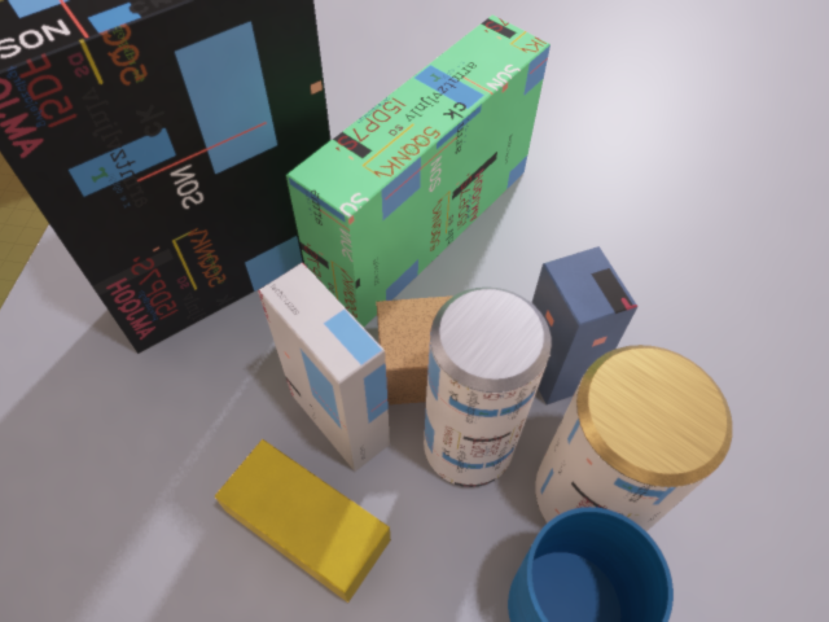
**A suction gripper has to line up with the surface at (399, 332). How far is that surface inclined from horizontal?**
0 degrees

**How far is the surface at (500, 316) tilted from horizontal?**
0 degrees

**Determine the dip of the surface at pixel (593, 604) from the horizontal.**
0 degrees

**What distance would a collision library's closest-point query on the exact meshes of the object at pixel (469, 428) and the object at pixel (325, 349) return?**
2 cm

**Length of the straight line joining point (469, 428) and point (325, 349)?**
8 cm

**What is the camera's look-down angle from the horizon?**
58 degrees

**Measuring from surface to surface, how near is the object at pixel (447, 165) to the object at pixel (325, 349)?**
4 cm

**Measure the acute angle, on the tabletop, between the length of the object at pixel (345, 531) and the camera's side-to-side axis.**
34 degrees

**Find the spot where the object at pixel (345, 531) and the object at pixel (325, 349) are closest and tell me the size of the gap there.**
2 cm

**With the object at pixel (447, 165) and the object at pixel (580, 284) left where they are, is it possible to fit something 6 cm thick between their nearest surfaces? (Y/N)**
Y

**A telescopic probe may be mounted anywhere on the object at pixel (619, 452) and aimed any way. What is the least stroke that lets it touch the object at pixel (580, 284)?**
3 cm

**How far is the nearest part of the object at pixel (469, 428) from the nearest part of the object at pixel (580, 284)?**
3 cm

